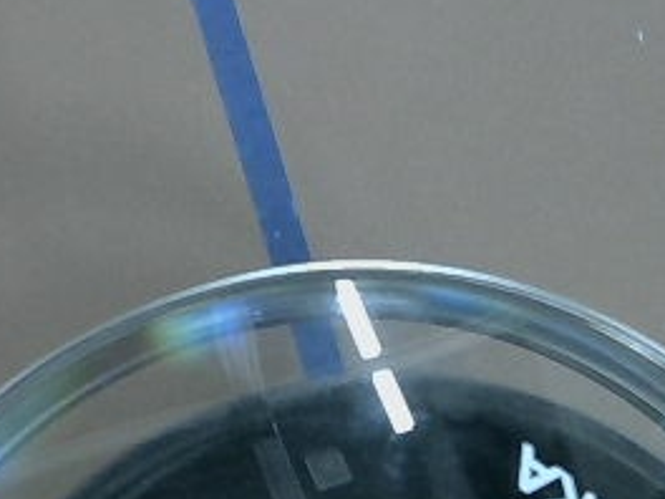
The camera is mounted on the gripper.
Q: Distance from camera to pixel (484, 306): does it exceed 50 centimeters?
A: Nope.
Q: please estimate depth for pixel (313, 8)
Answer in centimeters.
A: ~29.8 centimeters.
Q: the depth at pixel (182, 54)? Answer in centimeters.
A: ~29.3 centimeters.
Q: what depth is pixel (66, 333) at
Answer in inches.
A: ~11.3 inches.
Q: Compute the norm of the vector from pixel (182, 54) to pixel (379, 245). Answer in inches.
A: ~2.7 inches.
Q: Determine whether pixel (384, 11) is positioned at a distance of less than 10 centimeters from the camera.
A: Nope.
